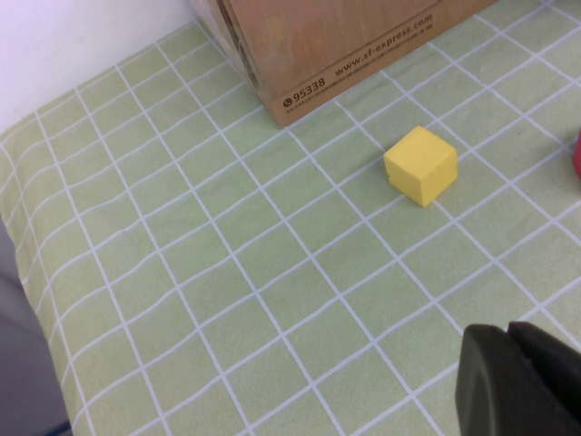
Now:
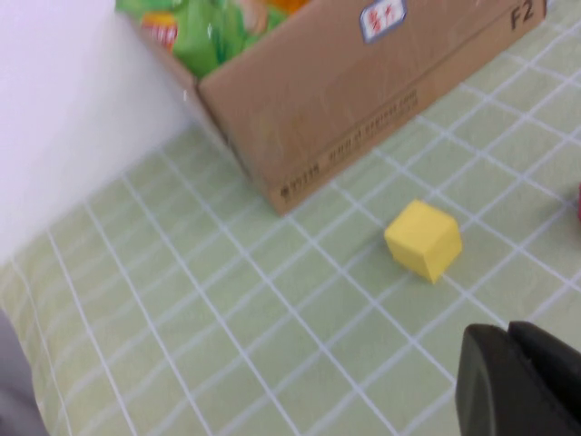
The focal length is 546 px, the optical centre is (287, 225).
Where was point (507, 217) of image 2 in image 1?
[504, 152]
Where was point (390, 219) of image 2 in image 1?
[390, 142]
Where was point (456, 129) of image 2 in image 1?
[466, 60]
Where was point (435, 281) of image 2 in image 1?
[426, 206]
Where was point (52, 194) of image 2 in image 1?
[43, 75]
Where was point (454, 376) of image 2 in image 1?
[432, 293]
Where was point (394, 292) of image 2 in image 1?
[385, 212]
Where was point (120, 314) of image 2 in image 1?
[110, 204]
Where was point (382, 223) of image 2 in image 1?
[381, 145]
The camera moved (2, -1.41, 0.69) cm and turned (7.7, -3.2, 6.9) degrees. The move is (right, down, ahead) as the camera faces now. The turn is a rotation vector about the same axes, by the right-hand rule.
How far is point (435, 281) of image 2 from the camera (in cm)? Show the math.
Same point in image 1: (426, 206)
Lens distortion: small
Corrected for the turn = (426, 206) rotated by (-7.7, 3.2, -6.9) degrees = (460, 261)
Disparity in x = 460 - 435 = 25 px
Pixels from centre = 460 - 287 = 173 px
Depth = (focal length * move right - pixels from centre * move ahead) / disparity = (546 * 2 - 173 * 0.69) / 25 = (1092 - 119.37) / 25 = 972.63 / 25 = 38.9 cm
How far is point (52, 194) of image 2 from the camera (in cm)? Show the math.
Same point in image 1: (43, 75)
Lens distortion: small
Corrected for the turn = (43, 75) rotated by (-7.7, 3.2, -6.9) degrees = (73, 181)
Disparity in x = 73 - 52 = 21 px
Pixels from centre = 73 - 287 = -214 px
Depth = (focal length * move right - pixels from centre * move ahead) / disparity = (546 * 2 - (-214) * 0.69) / 21 = (1092 - (-147.66)) / 21 = 1239.66 / 21 = 59.0 cm
